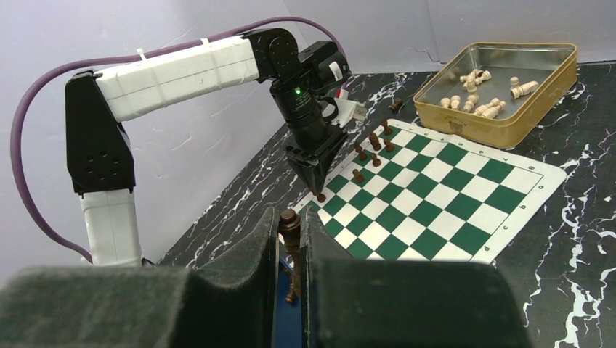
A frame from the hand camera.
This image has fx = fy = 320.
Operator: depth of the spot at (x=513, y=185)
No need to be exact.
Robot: Looks like 0.42m.
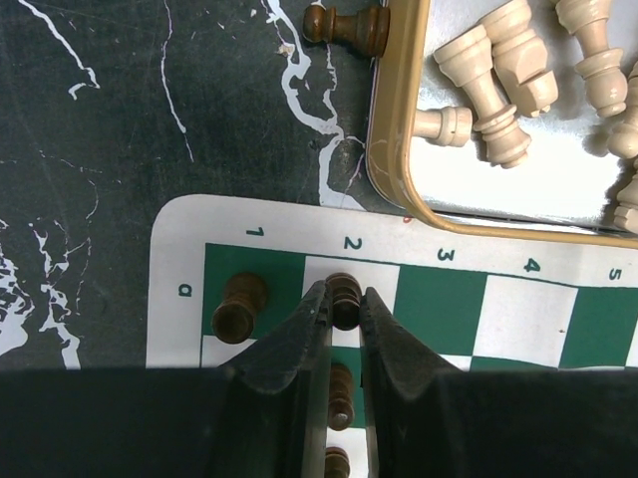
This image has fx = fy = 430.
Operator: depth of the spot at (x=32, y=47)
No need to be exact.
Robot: Looks like 0.15m.
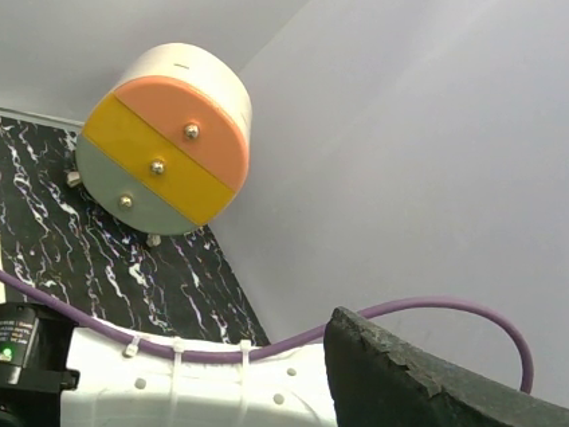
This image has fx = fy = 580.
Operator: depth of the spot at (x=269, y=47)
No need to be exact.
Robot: Looks like 1.08m.
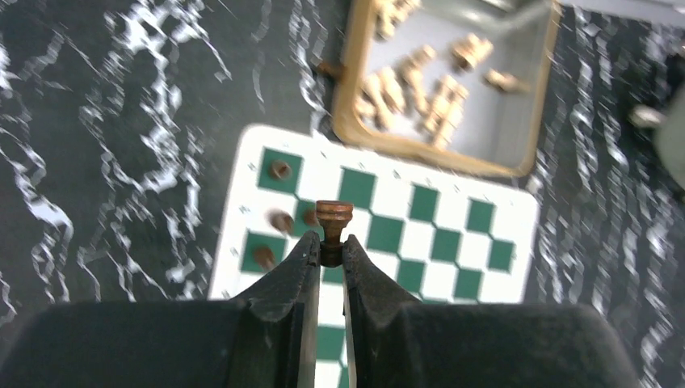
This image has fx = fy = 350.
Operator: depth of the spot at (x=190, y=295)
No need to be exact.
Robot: Looks like 0.29m.
